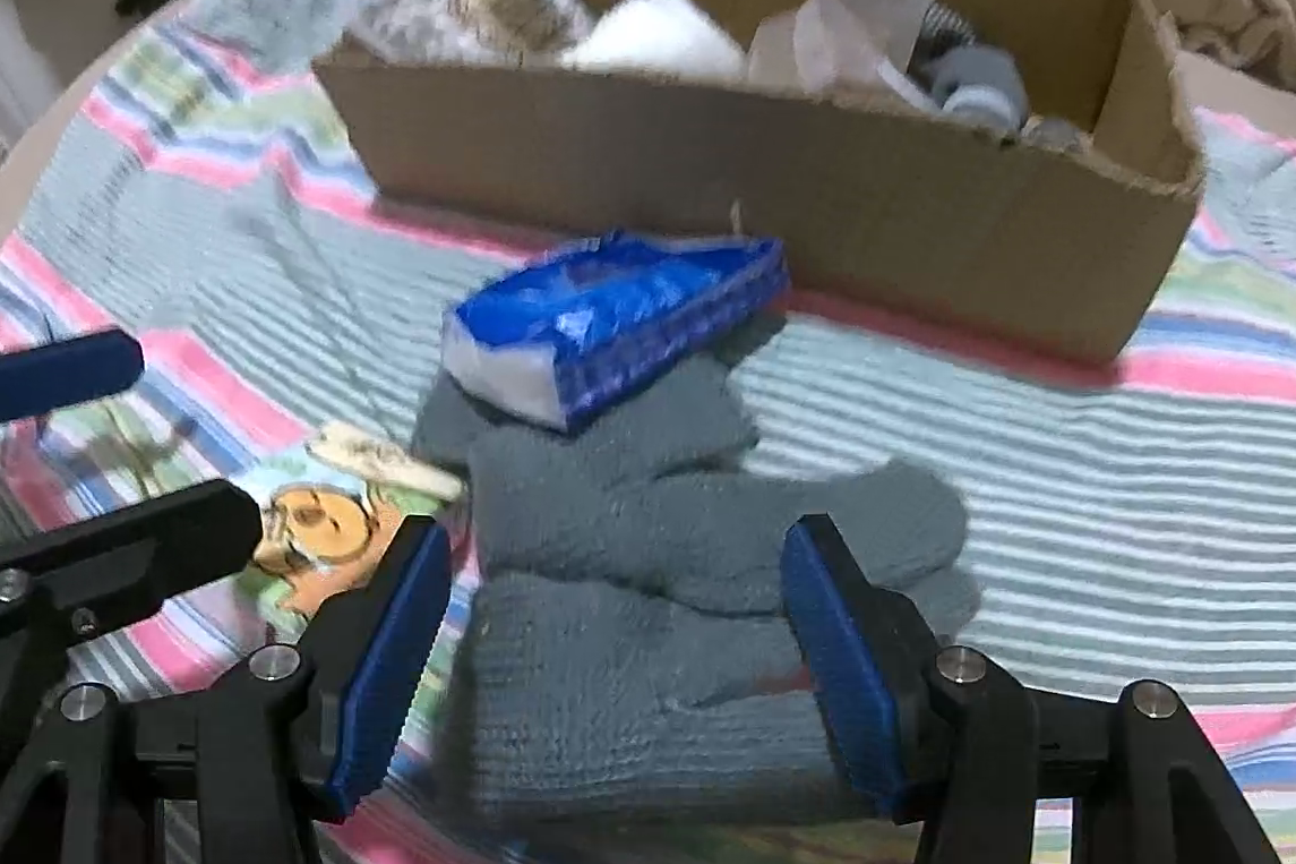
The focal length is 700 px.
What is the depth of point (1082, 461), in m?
0.14
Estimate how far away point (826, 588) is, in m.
0.09
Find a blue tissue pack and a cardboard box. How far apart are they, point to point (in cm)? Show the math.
Blue tissue pack: pixel (585, 325), depth ≈ 13.5 cm
Cardboard box: pixel (894, 207), depth ≈ 14.8 cm
Gap across the image ≈ 7.5 cm
Depth gap = 14.8 - 13.5 = 1.3 cm
Total distance = √(gap across the image² + depth gap²) = √(7.5² + 1.3²) = 7.6 cm
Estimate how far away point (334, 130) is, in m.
0.29
